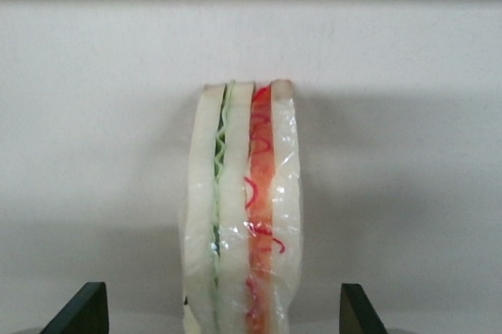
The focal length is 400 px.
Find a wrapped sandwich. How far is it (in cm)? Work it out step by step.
Pixel: (244, 248)
Opposite edges: (181, 240), (302, 240)
Size in the image = 302 - 181 = 121 px
Real size ~ 4.6 cm
Distance = focal length * real size / size in the image = 400 * 4.6 / 121 = 15.2 cm
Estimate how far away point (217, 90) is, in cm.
20.6
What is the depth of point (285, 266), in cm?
14.9
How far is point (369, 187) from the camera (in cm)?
22.9
